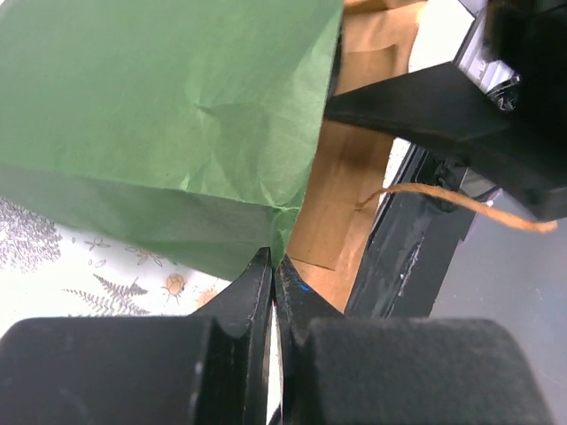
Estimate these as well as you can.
Question: How far do the fingertips need to slide left or right to match up with the green paper bag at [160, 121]?
A: right by 4.2 centimeters
B: left by 4.2 centimeters
Answer: B

Question: Say the depth of the green paper bag.
A: 7.5 centimeters
B: 22.7 centimeters
C: 13.0 centimeters
D: 39.5 centimeters
Answer: C

